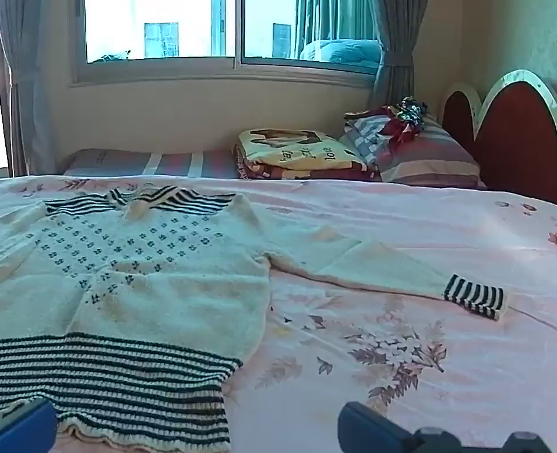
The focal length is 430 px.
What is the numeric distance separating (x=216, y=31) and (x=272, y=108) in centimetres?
53.4

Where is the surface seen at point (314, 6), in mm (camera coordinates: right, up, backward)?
(363, 1851, -3330)

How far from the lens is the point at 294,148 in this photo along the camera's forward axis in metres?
1.833

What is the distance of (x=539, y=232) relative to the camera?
78.2 cm

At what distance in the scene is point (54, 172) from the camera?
207.5cm

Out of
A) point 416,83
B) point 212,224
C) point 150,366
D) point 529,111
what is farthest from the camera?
point 416,83

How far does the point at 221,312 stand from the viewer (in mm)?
461

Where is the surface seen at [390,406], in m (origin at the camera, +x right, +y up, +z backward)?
(0.108, -0.158, -0.367)

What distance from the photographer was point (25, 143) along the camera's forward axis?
1955 millimetres

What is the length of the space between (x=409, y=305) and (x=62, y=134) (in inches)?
84.03

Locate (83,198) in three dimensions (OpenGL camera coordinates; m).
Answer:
(-0.344, 0.059, -0.728)

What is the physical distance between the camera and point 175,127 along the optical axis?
7.174ft

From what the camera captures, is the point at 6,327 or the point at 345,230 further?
the point at 345,230

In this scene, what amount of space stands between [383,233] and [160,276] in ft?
1.205

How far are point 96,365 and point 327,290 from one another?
0.943ft

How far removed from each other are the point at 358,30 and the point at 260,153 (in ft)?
7.416

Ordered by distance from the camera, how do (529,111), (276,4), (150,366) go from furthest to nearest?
(276,4) → (529,111) → (150,366)

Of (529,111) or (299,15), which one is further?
(299,15)

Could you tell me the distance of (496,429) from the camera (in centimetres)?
34.3

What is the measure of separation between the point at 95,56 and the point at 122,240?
195.7 centimetres

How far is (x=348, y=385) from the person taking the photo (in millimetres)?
389

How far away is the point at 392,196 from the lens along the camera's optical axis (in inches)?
33.78
